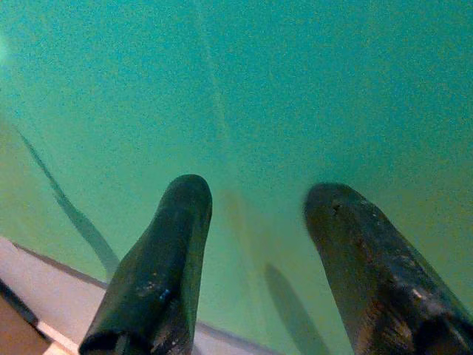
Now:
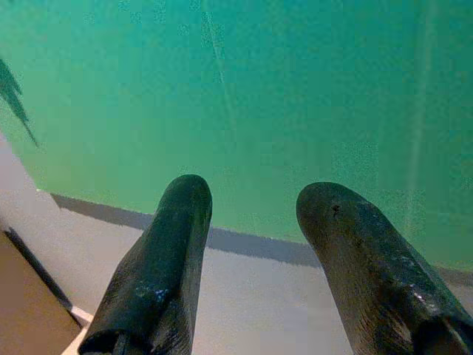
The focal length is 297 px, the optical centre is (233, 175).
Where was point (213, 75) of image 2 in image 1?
[230, 128]
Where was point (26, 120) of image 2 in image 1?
out of view
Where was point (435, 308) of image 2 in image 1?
on the gripper
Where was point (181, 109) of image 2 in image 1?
[163, 173]
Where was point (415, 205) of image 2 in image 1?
out of view
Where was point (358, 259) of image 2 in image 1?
on the gripper
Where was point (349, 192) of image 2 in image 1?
on the gripper
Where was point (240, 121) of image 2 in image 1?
[274, 215]
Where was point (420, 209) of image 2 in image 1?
out of view
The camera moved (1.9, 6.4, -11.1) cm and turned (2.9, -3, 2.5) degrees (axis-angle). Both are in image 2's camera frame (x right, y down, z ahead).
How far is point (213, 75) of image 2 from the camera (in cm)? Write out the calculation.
Match in image 1: (230, 128)
Lens distortion: small
With the camera's turn undone = (230, 128) rotated by (-2.9, 3, -2.5) degrees = (244, 143)
Shift in y = 143 - 75 = 68 px
Pixels from centre = 143 - 175 = -32 px
Depth = (focal length * move down - pixels from centre * move ahead) / shift = (297 * 6.4 - (-32) * (-11.1)) / 68 = (1900.8 - 355.2) / 68 = 1545.6 / 68 = 22.7 cm
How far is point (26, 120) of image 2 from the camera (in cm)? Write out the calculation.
Match in image 1: out of view, so can't triangulate
Estimated depth ≈ 40.1 cm
